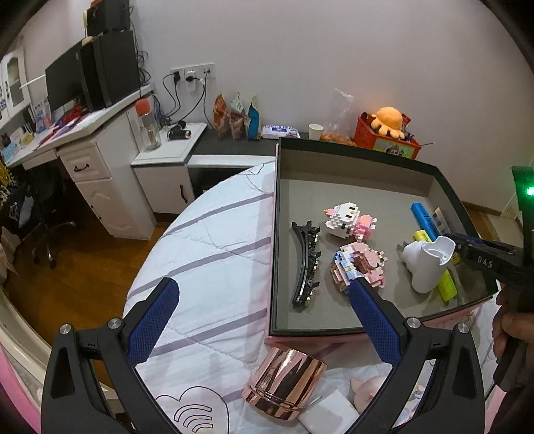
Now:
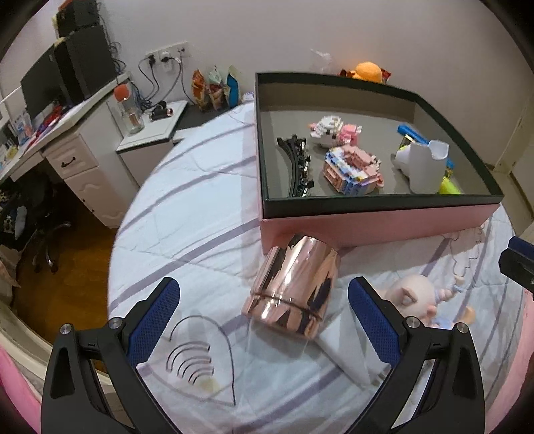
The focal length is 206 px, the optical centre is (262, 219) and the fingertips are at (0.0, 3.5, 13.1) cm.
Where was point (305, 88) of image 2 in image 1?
[327, 158]
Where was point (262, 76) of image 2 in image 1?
[285, 141]
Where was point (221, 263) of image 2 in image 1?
[228, 348]
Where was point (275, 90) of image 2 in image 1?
[295, 156]
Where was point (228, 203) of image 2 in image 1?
[237, 289]
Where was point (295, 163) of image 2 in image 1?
[305, 257]
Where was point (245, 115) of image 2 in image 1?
[263, 179]
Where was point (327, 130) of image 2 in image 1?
[343, 224]
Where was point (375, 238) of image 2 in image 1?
[363, 339]
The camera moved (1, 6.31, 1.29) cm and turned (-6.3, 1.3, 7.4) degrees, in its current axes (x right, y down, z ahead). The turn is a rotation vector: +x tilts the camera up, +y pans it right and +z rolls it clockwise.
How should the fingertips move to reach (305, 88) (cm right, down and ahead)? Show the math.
Same point in image 1: (327, 158)
Lens distortion: too large to triangulate
Depth ≈ 25.1 cm
Right of the camera ≈ 6.3 cm
Down from the camera ≈ -19.0 cm
Offset = (right, down, depth) − fingertips = (6.3, -19.0, 25.1) − (0.0, 3.5, 13.1) = (6.3, -22.5, 12.0) cm
Between the fingers? no
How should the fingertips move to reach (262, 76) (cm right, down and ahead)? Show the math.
Same point in image 1: (285, 141)
Lens distortion: too large to triangulate
Depth ≈ 23.6 cm
Right of the camera ≈ 0.1 cm
Down from the camera ≈ -19.9 cm
Offset = (right, down, depth) − fingertips = (0.1, -19.9, 23.6) − (0.0, 3.5, 13.1) = (0.1, -23.4, 10.5) cm
Between the fingers? no
